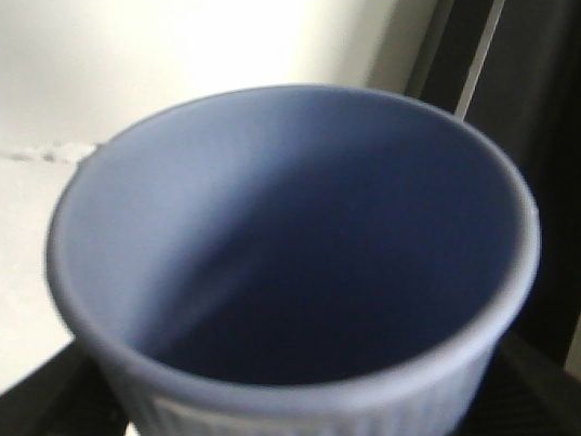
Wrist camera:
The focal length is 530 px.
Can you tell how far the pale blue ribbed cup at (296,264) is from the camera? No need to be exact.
Approximately 14cm.
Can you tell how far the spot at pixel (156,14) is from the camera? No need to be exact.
Approximately 36cm.
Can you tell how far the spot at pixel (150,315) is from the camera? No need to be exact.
Approximately 11cm.
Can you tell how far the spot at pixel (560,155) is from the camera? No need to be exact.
Approximately 33cm.
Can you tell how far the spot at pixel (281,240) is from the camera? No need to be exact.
Approximately 13cm.
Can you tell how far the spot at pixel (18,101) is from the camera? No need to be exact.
Approximately 35cm.
